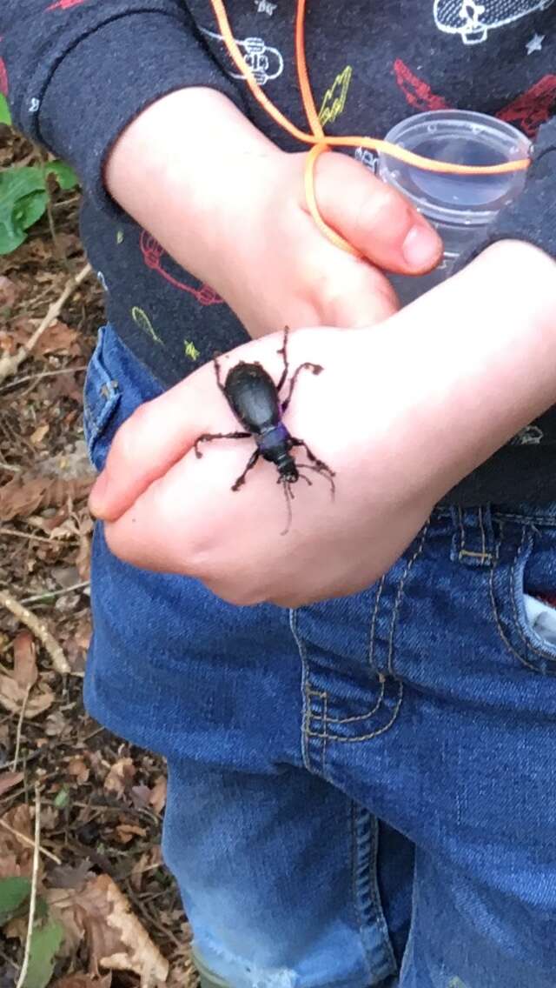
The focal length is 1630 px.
With the gripper opened to 1 cm, will the clear plastic pot fit between the fingers?
No
How wide should I open the fingers to get around the belt loop seen at x=473, y=536, in cm? A rough figure will do. Number only.
1
Tell me how far into the scene the violet ground beetle seen at x=267, y=423 sits, measured from the camera. (Unit: cm) A rough figure will do. Number only.
36
